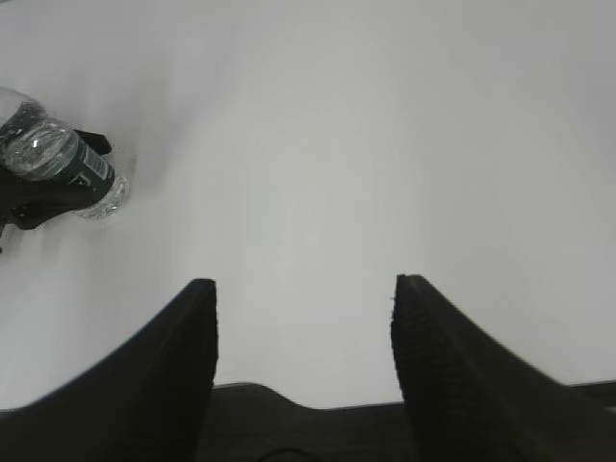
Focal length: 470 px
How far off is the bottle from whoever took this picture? About 37.6 cm
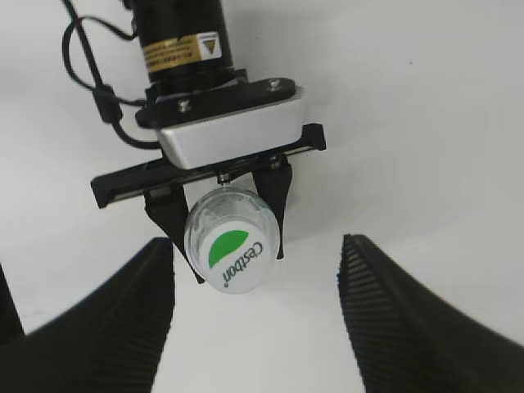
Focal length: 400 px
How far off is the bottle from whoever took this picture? About 17.1 cm
